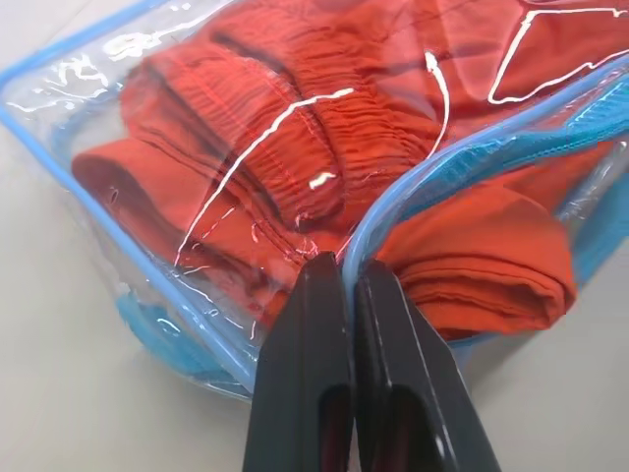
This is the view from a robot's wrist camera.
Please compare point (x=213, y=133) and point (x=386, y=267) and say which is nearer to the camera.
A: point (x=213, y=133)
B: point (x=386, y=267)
B
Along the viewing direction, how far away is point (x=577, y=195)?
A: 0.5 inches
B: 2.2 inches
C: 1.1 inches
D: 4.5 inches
D
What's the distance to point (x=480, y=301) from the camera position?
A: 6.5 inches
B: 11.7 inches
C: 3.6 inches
C
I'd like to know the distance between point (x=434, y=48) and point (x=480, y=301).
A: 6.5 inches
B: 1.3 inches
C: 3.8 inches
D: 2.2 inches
C
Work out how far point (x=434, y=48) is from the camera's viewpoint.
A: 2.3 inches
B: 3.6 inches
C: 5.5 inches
C
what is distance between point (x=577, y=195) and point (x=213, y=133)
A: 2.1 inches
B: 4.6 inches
B
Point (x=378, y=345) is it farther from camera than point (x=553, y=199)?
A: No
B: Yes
A
